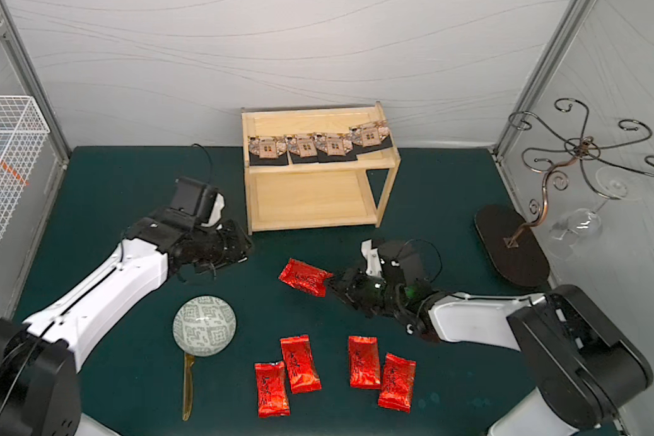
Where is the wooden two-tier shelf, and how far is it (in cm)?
(349, 194), 112.4 cm
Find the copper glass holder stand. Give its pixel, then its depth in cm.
(514, 243), 102.5 cm
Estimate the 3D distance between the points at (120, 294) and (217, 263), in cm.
25.0
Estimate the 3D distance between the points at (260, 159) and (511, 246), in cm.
59.7
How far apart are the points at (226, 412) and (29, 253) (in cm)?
61.7
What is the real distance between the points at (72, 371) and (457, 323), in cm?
49.2
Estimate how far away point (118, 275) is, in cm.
54.0
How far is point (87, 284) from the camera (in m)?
0.52
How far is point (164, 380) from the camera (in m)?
0.85
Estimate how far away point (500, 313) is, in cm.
55.5
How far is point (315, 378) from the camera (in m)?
0.84
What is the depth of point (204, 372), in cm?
86.5
